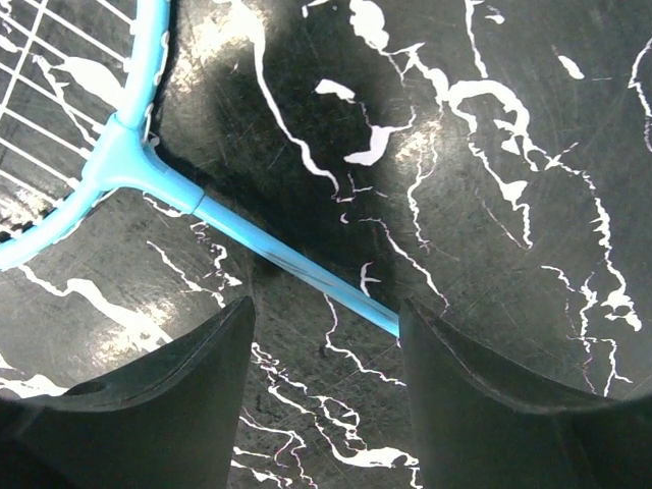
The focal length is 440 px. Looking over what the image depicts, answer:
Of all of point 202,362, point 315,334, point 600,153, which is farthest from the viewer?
point 315,334

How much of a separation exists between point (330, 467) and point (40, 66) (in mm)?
197

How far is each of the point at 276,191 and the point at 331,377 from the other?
0.09 meters

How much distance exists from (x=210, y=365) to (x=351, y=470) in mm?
151

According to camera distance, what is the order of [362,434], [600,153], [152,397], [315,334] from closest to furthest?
1. [152,397]
2. [600,153]
3. [315,334]
4. [362,434]

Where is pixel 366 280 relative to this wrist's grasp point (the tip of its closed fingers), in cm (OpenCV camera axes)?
(1.5, -0.8, 1.1)

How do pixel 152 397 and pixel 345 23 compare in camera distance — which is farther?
pixel 345 23

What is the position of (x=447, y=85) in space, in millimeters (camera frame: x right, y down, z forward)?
(36, -46, 128)

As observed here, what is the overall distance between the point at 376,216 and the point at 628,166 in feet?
0.28

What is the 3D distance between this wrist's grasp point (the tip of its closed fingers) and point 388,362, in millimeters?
48

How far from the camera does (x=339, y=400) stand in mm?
189

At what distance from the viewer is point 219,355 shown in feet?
0.33

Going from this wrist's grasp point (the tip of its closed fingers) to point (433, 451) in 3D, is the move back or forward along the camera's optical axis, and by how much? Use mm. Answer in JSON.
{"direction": "back", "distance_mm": 52}

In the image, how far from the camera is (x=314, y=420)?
0.19 meters

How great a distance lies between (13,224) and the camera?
140 millimetres

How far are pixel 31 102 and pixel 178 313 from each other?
0.265 feet

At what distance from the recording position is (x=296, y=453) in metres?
0.20

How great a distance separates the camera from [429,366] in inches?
3.95

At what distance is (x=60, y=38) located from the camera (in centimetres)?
11.6

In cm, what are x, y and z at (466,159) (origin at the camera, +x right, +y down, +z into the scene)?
(4.4, -2.7, 13.9)

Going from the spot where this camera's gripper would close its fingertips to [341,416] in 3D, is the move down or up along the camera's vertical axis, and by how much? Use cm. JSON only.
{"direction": "down", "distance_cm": 5.5}

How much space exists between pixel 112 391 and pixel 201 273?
3.36 inches

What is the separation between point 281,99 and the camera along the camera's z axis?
12.7 cm

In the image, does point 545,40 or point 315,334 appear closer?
point 545,40

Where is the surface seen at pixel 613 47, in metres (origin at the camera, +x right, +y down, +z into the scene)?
(0.083, -0.057, 0.126)

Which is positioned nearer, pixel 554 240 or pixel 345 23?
pixel 345 23

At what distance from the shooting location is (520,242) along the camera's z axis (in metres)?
0.15
